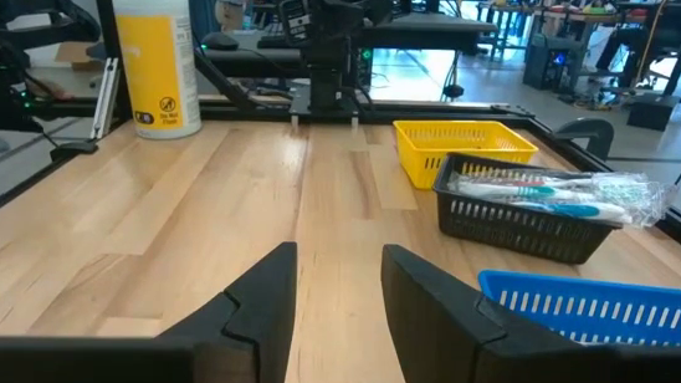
Question: The blue basket at 598,311 relative to the end effector axis, up/down, as seen from the wrist camera?
a: 11.1 centimetres up b: 11.1 centimetres down
Answer: b

Question: How far does the black basket at 562,238 lie from the point of view of this shot?
a: 64.0 centimetres b: 35.3 centimetres
Answer: b

Question: Which way to the black basket at 562,238 from the tool tip, left or right?
a: left b: right
Answer: b

Question: I want to know how far the blue basket at 598,311 is from the camera.
a: 125.5 centimetres b: 26.1 centimetres c: 11.9 centimetres d: 57.2 centimetres
Answer: b

Question: Is the tool tip left of the blue basket at 598,311?
a: Yes b: No
Answer: a

